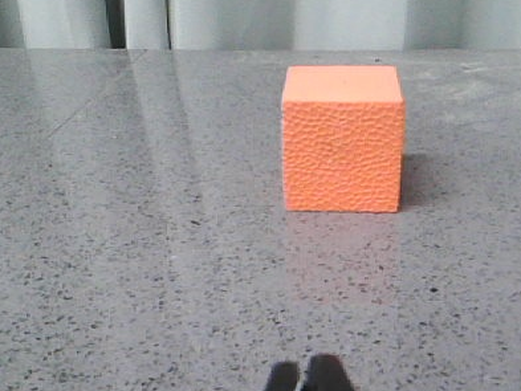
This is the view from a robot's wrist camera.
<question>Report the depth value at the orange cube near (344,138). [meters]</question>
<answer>About 0.319m</answer>
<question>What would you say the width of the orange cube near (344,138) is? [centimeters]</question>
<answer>About 6.0cm</answer>
